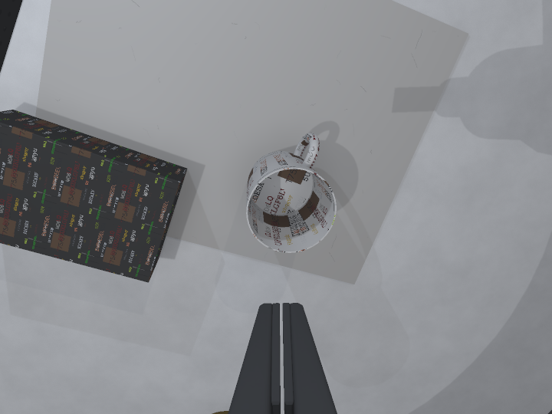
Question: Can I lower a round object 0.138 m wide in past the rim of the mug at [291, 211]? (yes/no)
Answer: No.

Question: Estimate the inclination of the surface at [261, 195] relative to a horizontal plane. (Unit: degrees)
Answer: 0

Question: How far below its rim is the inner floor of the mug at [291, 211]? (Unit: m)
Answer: 0.091

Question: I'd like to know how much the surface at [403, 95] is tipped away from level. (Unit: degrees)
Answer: 0

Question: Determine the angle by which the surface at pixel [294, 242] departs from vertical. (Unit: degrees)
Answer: 1

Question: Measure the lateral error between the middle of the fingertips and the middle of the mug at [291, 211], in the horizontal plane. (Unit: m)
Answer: 0.065

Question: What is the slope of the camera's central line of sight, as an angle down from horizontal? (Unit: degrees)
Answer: 69

